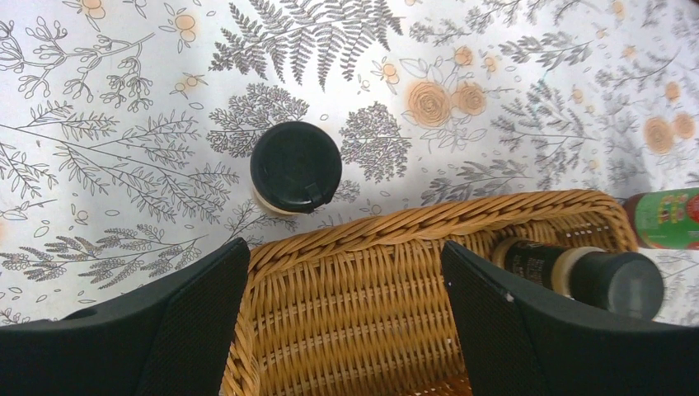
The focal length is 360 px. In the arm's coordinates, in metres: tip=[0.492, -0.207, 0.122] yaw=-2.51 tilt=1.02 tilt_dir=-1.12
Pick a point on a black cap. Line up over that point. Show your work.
Black cap: pixel (294, 161)
Going straight down, the gripper lands at: (321, 246)
Error right in the image ≈ -0.021 m
Error up in the image ≈ 0.038 m
Image right, in the arm's axes = (cos(yaw), sin(yaw)) = (cos(-2.51), sin(-2.51)) = (-0.807, -0.590)
Image up, in the arm's axes = (-sin(yaw), cos(yaw)) = (0.590, -0.807)
Move = error right × image right + error up × image up = -0.021 × (-0.807, -0.590) + 0.038 × (0.590, -0.807) = (0.039, -0.018) m
New position = tip + move = (0.492, -0.207) + (0.039, -0.018) = (0.531, -0.225) m
Length of the move = √(0.039² + (-0.018)²) = 0.043 m
Lined up before the move (within 0.02 m)? 0.043 ≥ 0.02, so no
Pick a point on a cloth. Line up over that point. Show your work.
Cloth: pixel (476, 98)
Going straight down, the gripper lands at: (321, 246)
Error right in the image ≈ 0.147 m
Error up in the image ≈ 0.128 m
Image right, in the arm's axes = (cos(yaw), sin(yaw)) = (cos(-2.51), sin(-2.51)) = (-0.807, -0.590)
Image up, in the arm's axes = (-sin(yaw), cos(yaw)) = (0.590, -0.807)
Move = error right × image right + error up × image up = 0.147 × (-0.807, -0.590) + 0.128 × (0.590, -0.807) = (-0.043, -0.190) m
New position = tip + move = (0.492, -0.207) + (-0.043, -0.190) = (0.449, -0.397) m
Length of the move = √((-0.043)² + (-0.190)²) = 0.195 m
Lined up before the move (within 0.02 m)? 0.195 ≥ 0.02, so no
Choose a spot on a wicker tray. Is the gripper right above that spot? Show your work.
Wicker tray: pixel (345, 330)
Going straight down, the gripper lands at: (321, 246)
Error right in the image ≈ 0.030 m
Error up in the image ≈ -0.059 m
Image right, in the arm's axes = (cos(yaw), sin(yaw)) = (cos(-2.51), sin(-2.51)) = (-0.807, -0.590)
Image up, in the arm's axes = (-sin(yaw), cos(yaw)) = (0.590, -0.807)
Move = error right × image right + error up × image up = 0.030 × (-0.807, -0.590) + (-0.059) × (0.590, -0.807) = (-0.059, 0.030) m
New position = tip + move = (0.492, -0.207) + (-0.059, 0.030) = (0.433, -0.177) m
Length of the move = √((-0.059)² + 0.030²) = 0.066 m
Lined up (within 0.02 m)? 0.066 ≥ 0.02, so no
